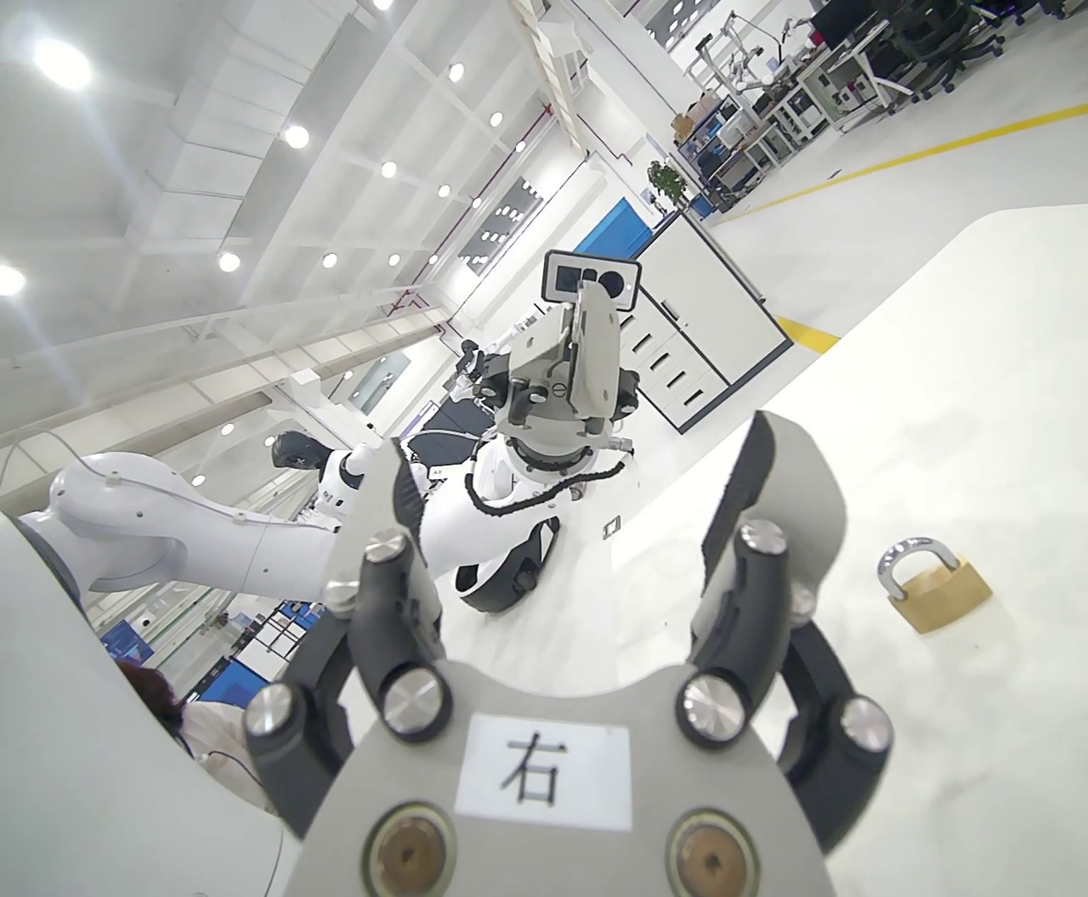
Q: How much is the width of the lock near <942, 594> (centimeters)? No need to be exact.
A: 4 centimeters, roughly.
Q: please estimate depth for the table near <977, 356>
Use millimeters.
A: Depth: 310 millimeters.
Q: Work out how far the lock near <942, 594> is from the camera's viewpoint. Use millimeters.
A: 205 millimeters.
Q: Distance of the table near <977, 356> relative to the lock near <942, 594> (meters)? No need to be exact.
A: Somewhere around 0.22 meters.
